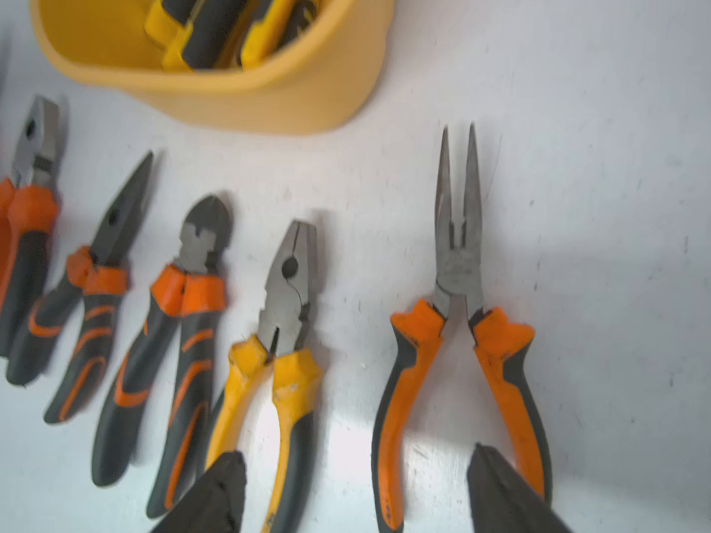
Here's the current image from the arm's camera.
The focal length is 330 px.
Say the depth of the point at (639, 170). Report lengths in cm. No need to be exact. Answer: 16
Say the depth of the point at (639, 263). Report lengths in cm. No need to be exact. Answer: 15
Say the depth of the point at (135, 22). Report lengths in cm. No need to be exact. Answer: 18
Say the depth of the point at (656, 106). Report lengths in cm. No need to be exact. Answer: 16
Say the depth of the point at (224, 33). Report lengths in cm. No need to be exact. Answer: 16
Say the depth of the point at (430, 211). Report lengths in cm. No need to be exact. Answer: 17
